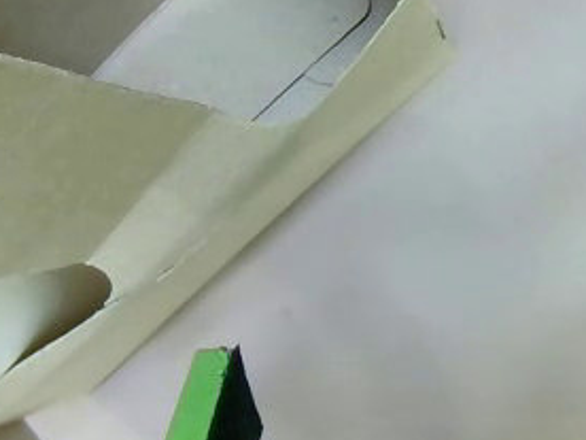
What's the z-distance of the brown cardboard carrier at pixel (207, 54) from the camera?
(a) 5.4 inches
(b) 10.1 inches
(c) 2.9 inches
(b) 10.1 inches
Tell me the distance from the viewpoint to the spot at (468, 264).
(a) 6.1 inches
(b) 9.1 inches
(b) 9.1 inches
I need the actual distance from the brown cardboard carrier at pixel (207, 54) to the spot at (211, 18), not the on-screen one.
0.5 inches
